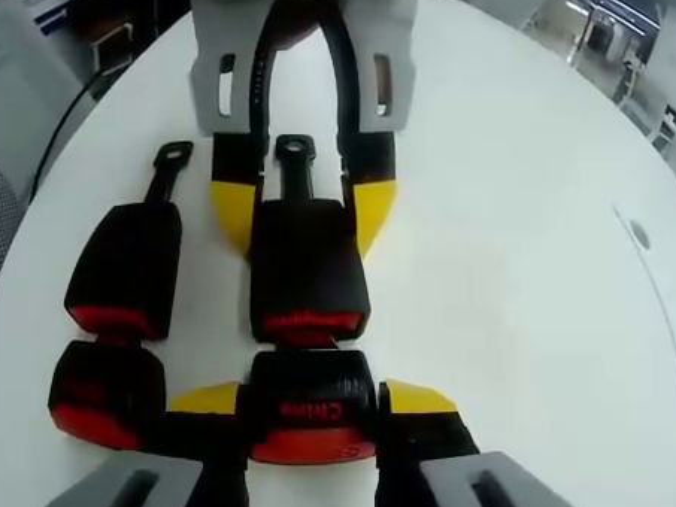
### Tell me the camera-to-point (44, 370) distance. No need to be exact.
The camera is 10 centimetres from point (44, 370).

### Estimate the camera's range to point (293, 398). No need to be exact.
10 centimetres, roughly.

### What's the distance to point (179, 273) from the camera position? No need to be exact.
Maybe 15 centimetres.

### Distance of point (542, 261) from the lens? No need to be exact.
Roughly 20 centimetres from the viewpoint.

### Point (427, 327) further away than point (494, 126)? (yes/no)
No

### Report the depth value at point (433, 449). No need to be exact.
Roughly 7 centimetres from the viewpoint.

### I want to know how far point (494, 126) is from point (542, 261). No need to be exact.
About 16 centimetres, straight-line.

